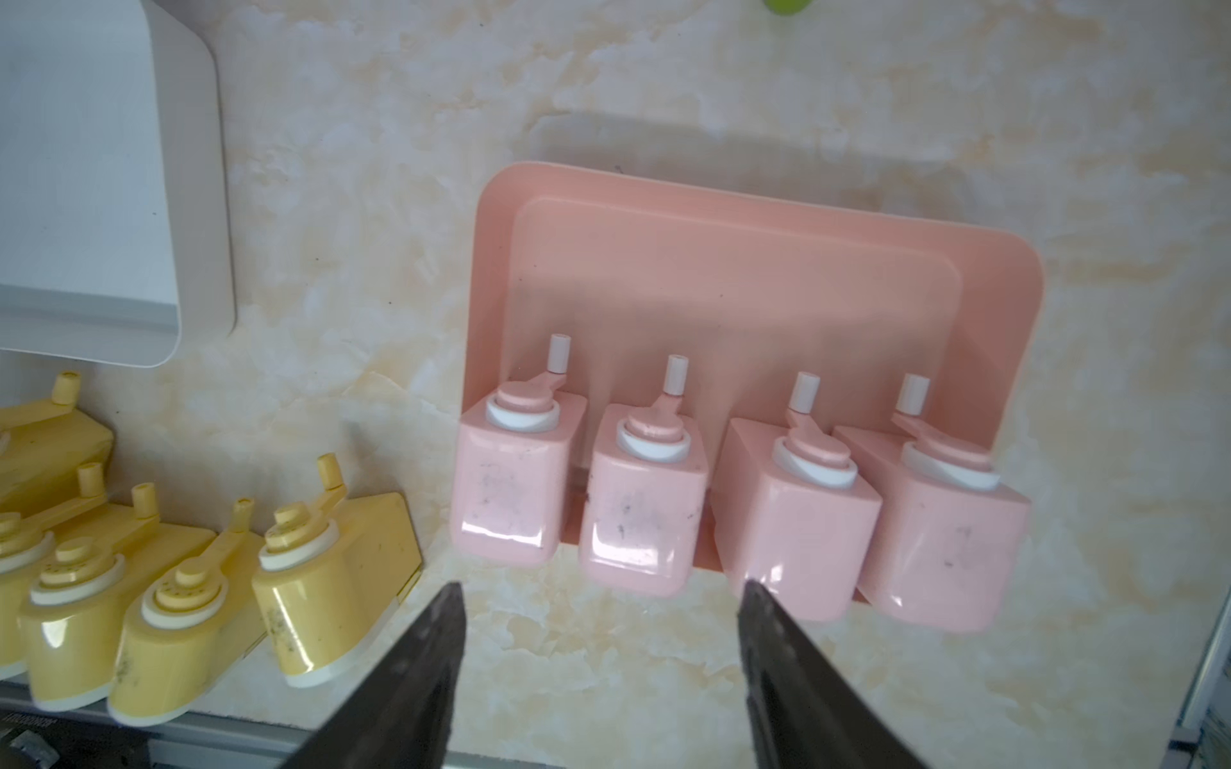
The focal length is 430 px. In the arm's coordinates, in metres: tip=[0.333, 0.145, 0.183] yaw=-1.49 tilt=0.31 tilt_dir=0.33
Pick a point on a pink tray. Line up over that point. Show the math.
Pink tray: at (763, 286)
Where the gripper would land: (621, 452)
Error right in the picture ~ 0.076 m
Error up in the picture ~ 0.070 m
Picture right, in the arm's axes = (cos(yaw), sin(yaw)) = (cos(-1.49), sin(-1.49)) = (0.081, -0.997)
Picture up, in the arm's axes = (-sin(yaw), cos(yaw)) = (0.997, 0.081)
Move = error right * picture right + error up * picture up = 0.076 * (0.081, -0.997) + 0.070 * (0.997, 0.081) = (0.076, -0.070) m
Target = tip + move = (0.333, 0.145) + (0.076, -0.070) = (0.409, 0.075) m
Distance to move = sqrt(0.076**2 + (-0.070)**2) = 0.103 m
Already lined up (within 0.02 m)? 0.103 >= 0.02, so no
